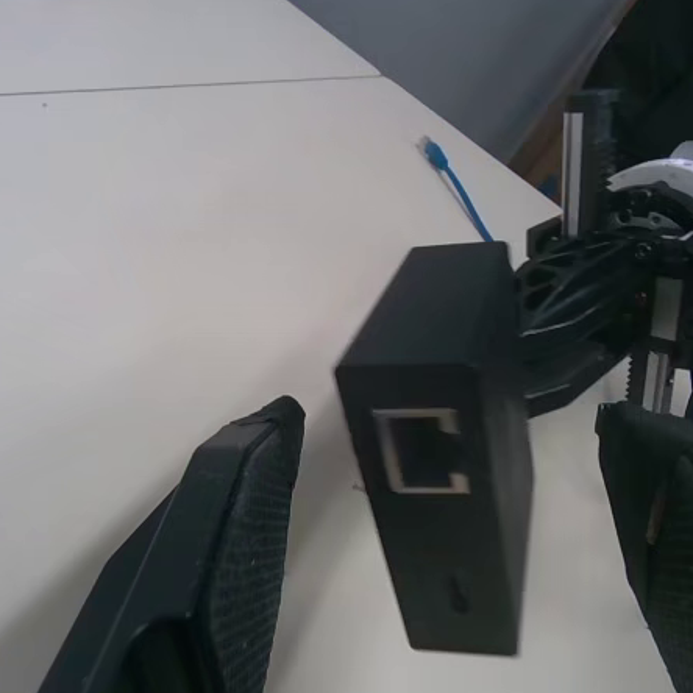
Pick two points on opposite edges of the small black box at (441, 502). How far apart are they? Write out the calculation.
True size ≈ 7.2 cm
Edge pixels: (416, 249), (457, 650)
Apparent size = sqrt((457 - 416)^2 + (650 - 249)^2) = 403 px
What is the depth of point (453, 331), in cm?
8.6
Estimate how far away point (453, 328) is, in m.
0.09
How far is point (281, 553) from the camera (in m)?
0.09
